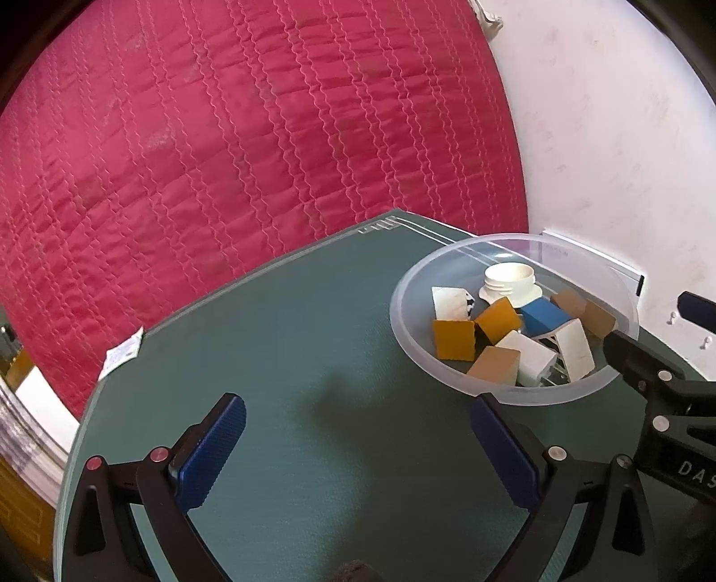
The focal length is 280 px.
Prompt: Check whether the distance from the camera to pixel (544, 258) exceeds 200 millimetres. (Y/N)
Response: Y.

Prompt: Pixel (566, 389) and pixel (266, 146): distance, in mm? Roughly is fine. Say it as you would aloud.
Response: Five hundred ninety-five millimetres.

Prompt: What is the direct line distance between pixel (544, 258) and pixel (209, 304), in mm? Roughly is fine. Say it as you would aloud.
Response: Five hundred thirty-six millimetres.

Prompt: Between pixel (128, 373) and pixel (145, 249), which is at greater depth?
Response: Pixel (145, 249).

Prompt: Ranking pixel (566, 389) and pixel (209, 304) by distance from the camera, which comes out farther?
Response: Pixel (209, 304).

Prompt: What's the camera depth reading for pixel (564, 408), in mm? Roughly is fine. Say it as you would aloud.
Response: One hundred forty-three millimetres.

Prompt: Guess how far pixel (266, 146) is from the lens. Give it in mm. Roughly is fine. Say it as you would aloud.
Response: Four hundred fifty-nine millimetres.

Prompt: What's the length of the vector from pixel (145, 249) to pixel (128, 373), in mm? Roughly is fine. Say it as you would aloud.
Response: Two hundred sixty-seven millimetres.

